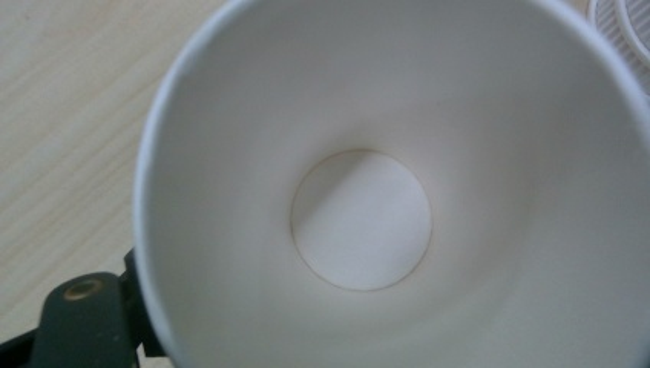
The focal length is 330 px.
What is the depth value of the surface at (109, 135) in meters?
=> about 0.149 m
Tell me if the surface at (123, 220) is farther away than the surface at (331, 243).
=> yes
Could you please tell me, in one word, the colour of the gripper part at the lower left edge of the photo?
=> Black
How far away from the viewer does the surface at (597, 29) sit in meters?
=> about 0.140 m
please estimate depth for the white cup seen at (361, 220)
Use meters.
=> about 0.138 m
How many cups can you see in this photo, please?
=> There is one cup in the photo.
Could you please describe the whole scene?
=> The camera looks straight down into an empty white cup that fills much of the view, standing on a pale surface with a wood grain. A dark gripper part shows at the lower left, and part of a white object with ridges or slats is visible in the top right corner.
